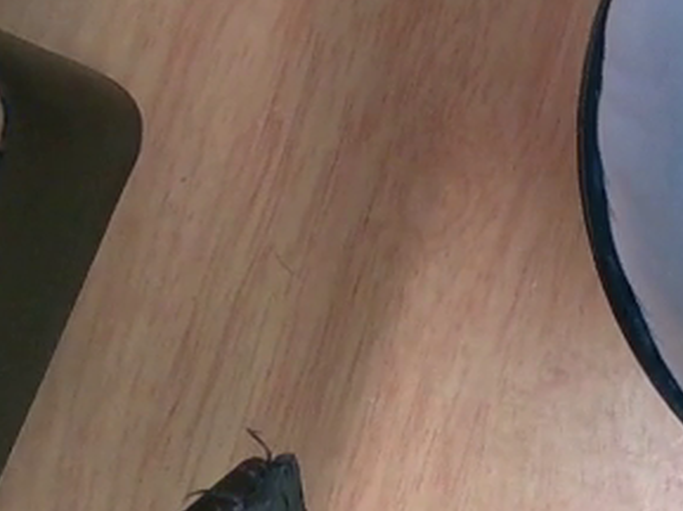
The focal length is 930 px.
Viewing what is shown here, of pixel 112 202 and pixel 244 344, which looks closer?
pixel 112 202

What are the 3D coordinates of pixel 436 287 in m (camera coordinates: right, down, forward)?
(0.019, 0.006, 0.181)

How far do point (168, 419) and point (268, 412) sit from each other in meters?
0.019

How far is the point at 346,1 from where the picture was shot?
17.8cm

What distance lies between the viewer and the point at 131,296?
187 millimetres

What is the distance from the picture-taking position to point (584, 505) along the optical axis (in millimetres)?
182

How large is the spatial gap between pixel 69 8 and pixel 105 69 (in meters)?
0.014

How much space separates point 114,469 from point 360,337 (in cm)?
5.3

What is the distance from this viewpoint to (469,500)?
18.4cm

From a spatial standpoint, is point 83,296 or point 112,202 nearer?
point 112,202

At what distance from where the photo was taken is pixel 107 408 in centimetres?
18.9

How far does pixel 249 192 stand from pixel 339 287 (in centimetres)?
2.5

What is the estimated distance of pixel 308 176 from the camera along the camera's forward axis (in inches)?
7.16

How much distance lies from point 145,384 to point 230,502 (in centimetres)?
10.9

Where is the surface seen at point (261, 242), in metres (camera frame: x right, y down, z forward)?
(-0.015, -0.003, 0.184)

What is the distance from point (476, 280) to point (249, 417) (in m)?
0.051

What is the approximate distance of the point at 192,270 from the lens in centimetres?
18.6

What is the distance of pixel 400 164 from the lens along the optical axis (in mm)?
180

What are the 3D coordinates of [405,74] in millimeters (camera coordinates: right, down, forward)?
(12, -35, 178)

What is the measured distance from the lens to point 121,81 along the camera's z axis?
18.4cm
